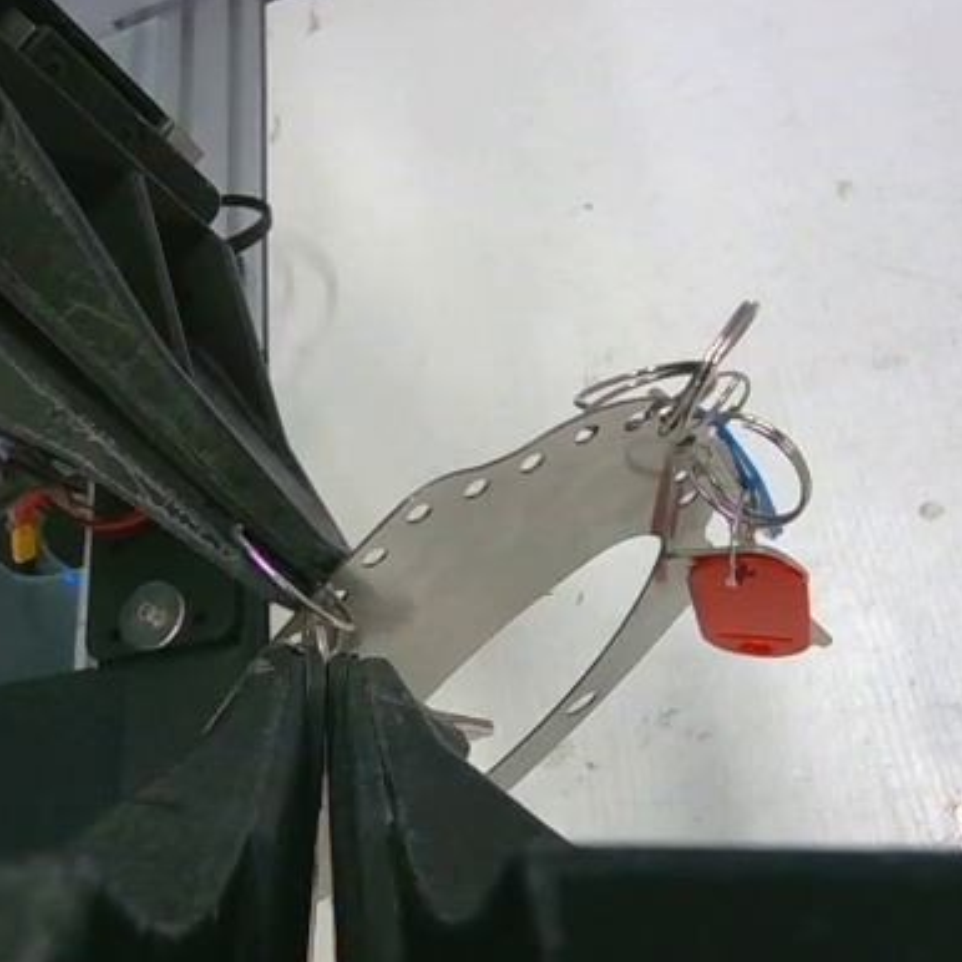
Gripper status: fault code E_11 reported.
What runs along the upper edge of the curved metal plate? A row of small holes.
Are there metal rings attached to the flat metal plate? Yes, there are.
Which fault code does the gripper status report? The gripper status reports fault code E_11.
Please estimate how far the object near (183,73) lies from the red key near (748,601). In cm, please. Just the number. 49.5
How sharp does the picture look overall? It looks a little soft and grainy, without much fine detail.
